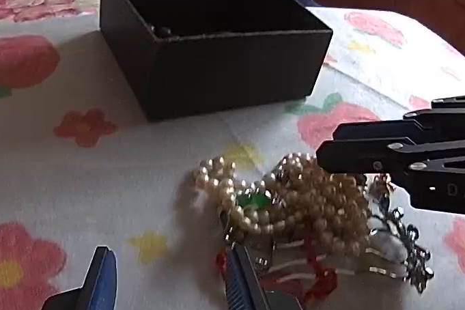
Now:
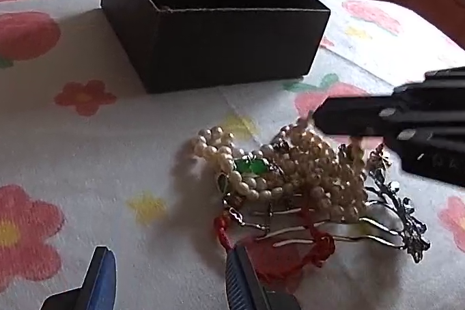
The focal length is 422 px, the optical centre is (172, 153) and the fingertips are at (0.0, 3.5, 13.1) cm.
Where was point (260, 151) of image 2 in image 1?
[263, 181]
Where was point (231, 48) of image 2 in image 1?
[231, 75]
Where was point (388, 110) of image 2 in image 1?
[398, 143]
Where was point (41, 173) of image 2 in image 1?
[42, 209]
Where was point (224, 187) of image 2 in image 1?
[226, 223]
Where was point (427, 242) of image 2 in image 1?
[430, 272]
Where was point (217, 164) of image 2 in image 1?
[219, 198]
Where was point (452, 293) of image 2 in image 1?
out of view
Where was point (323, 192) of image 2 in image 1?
[326, 225]
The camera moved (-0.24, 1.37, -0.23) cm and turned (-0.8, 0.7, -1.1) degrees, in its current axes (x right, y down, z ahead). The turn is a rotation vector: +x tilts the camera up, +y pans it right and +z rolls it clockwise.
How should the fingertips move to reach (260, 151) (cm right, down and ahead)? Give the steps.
Match in image 1: (263, 181)
Lens distortion: small
Without the rotation = (263, 181) rotated by (0.8, -0.7, 1.1) degrees = (257, 177)
Disparity in y = 177 - 151 = 26 px
Pixels from centre = 177 - 153 = 24 px
Depth = (focal length * move down - pixels from centre * move ahead) / disparity = (422 * 1.37 - 24 * (-0.23)) / 26 = (578.14 - (-5.52)) / 26 = 583.66 / 26 = 22.4 cm
Right of the camera = (x - centre x) * depth / focal length = (260 - 172) * 22.4 / 422 = 4.7 cm
Down from the camera = (y - centre y) * depth / focal length = (151 - 153) * 22.4 / 422 = -0.1 cm
From the fingertips = (right, down, depth) - fingertips = (4.7, -0.1, 22.4) - (0.0, 3.5, 13.1) = (4.7, -3.6, 9.3) cm
Between the fingers? no
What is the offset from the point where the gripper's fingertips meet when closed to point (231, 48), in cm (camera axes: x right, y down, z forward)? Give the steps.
Match in image 1: (231, 75)
Lens distortion: small
Without the rotation = (231, 75) rotated by (0.8, -0.7, 1.1) degrees = (227, 70)
Disparity in y = 70 - 48 = 22 px
Pixels from centre = 70 - 153 = -83 px
Depth = (focal length * move down - pixels from centre * move ahead) / disparity = (422 * 1.37 - (-83) * (-0.23)) / 22 = (578.14 - 19.09) / 22 = 559.05 / 22 = 25.4 cm
Right of the camera ~ 3.7 cm
Down from the camera ~ -6.5 cm
From the fingertips = (right, down, depth) - fingertips = (3.7, -6.5, 25.4) - (0.0, 3.5, 13.1) = (3.7, -10.0, 12.3) cm
Between the fingers? no
